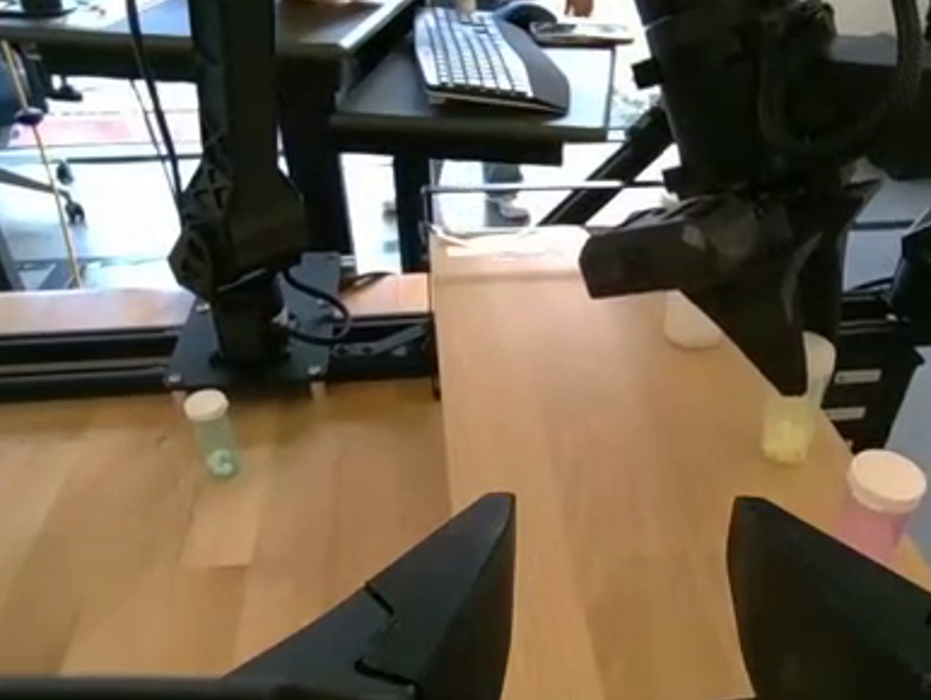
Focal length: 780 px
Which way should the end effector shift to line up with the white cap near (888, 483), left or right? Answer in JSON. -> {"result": "right"}
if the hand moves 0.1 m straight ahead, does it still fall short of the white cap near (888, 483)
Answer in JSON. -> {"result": true}
